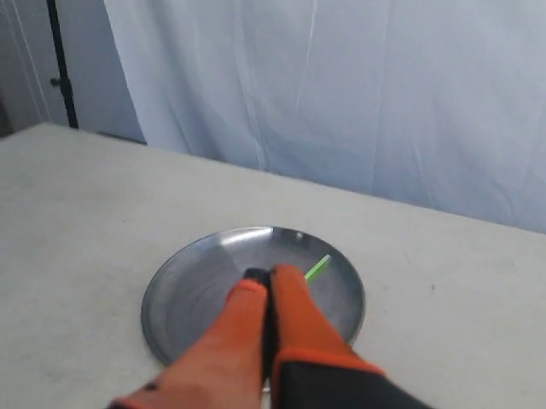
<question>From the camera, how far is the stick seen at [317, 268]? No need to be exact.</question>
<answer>Approx. 0.54 m</answer>
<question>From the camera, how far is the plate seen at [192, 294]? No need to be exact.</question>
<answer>Approx. 0.52 m</answer>
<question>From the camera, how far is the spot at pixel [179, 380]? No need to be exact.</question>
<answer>Approx. 0.07 m</answer>
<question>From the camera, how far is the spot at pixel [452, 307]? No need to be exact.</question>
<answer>Approx. 0.49 m</answer>
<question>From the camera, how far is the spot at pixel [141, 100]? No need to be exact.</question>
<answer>Approx. 1.00 m</answer>
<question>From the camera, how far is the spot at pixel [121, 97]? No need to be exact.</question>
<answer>Approx. 1.17 m</answer>
